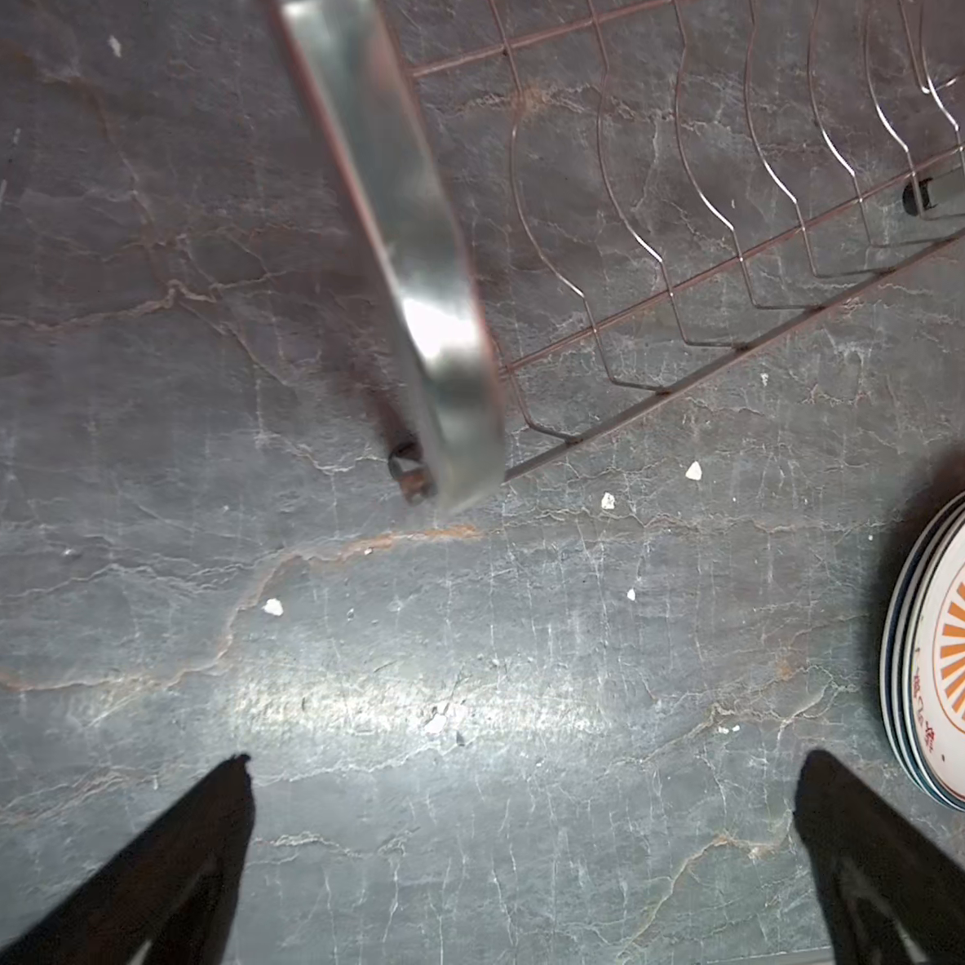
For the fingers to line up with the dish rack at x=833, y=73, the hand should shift 16.1 centimeters to the right.
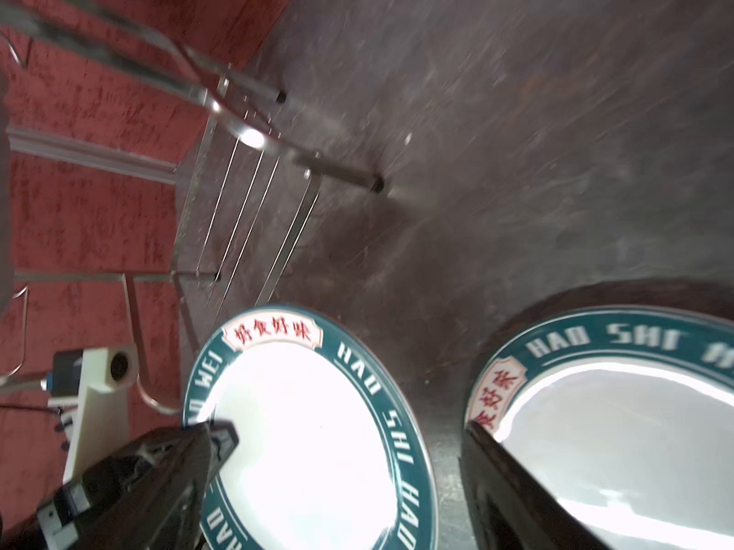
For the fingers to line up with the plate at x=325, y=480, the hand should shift 0.2 centimeters to the left.
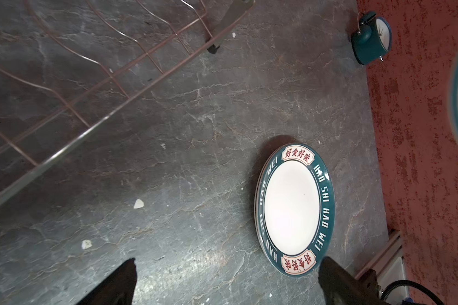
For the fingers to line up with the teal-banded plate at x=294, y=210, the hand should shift 10.8 centimeters to the right.
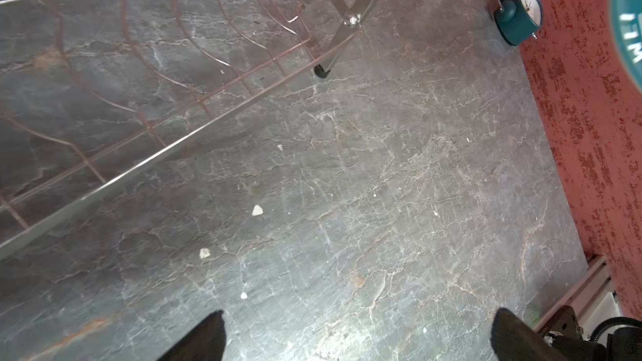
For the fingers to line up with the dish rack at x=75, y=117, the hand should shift 19.1 centimeters to the left.
